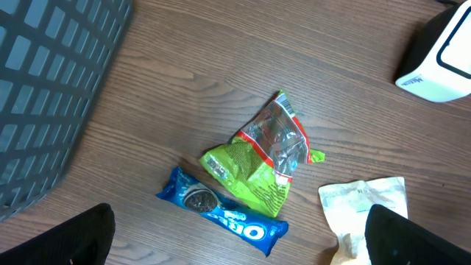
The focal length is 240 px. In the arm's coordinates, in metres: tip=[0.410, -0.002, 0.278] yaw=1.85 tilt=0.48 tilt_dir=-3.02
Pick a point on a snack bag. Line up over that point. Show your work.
Snack bag: at (252, 164)
Spot straight below the gripper: (221, 159)
Error right in the picture ≈ 0.044 m
Error up in the picture ≈ -0.006 m
Picture right, in the arm's axes = (cos(yaw), sin(yaw)) = (cos(1.85), sin(1.85)) = (-0.276, 0.961)
Picture up, in the arm's axes = (-sin(yaw), cos(yaw)) = (-0.961, -0.276)
Move = error right * picture right + error up * picture up = 0.044 * (-0.276, 0.961) + (-0.006) * (-0.961, -0.276) = (-0.006, 0.044) m
New position = tip + move = (0.410, -0.002) + (-0.006, 0.044) = (0.404, 0.042) m
Distance to move = sqrt((-0.006)^2 + 0.044^2) = 0.044 m
Lined up before moving (within 0.02 m)? 0.044 >= 0.02, so no
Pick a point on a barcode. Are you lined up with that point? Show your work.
Barcode: at (282, 100)
Spot straight below the gripper: (221, 159)
Error right in the picture ≈ 0.090 m
Error up in the picture ≈ 0.088 m
Picture right, in the arm's axes = (cos(yaw), sin(yaw)) = (cos(1.85), sin(1.85)) = (-0.276, 0.961)
Picture up, in the arm's axes = (-sin(yaw), cos(yaw)) = (-0.961, -0.276)
Move = error right * picture right + error up * picture up = 0.090 * (-0.276, 0.961) + 0.088 * (-0.961, -0.276) = (-0.109, 0.062) m
New position = tip + move = (0.410, -0.002) + (-0.109, 0.062) = (0.301, 0.060) m
Distance to move = sqrt((-0.109)^2 + 0.062^2) = 0.125 m
Lined up (within 0.02 m)? 0.125 >= 0.02, so no
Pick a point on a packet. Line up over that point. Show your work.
Packet: at (349, 199)
Spot straight below the gripper: (221, 159)
Error right in the picture ≈ 0.208 m
Error up in the picture ≈ -0.067 m
Picture right, in the arm's axes = (cos(yaw), sin(yaw)) = (cos(1.85), sin(1.85)) = (-0.276, 0.961)
Picture up, in the arm's axes = (-sin(yaw), cos(yaw)) = (-0.961, -0.276)
Move = error right * picture right + error up * picture up = 0.208 * (-0.276, 0.961) + (-0.067) * (-0.961, -0.276) = (0.007, 0.218) m
New position = tip + move = (0.410, -0.002) + (0.007, 0.218) = (0.417, 0.216) m
Distance to move = sqrt(0.007^2 + 0.218^2) = 0.218 m
Lined up before moving (within 0.02 m)? 0.218 >= 0.02, so no
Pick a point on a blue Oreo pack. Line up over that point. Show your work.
Blue Oreo pack: at (259, 229)
Spot straight below the gripper: (221, 159)
Error right in the picture ≈ 0.054 m
Error up in the picture ≈ -0.099 m
Picture right, in the arm's axes = (cos(yaw), sin(yaw)) = (cos(1.85), sin(1.85)) = (-0.276, 0.961)
Picture up, in the arm's axes = (-sin(yaw), cos(yaw)) = (-0.961, -0.276)
Move = error right * picture right + error up * picture up = 0.054 * (-0.276, 0.961) + (-0.099) * (-0.961, -0.276) = (0.080, 0.079) m
New position = tip + move = (0.410, -0.002) + (0.080, 0.079) = (0.490, 0.077) m
Distance to move = sqrt(0.080^2 + 0.079^2) = 0.112 m
Lined up before moving (within 0.02 m)? 0.112 >= 0.02, so no
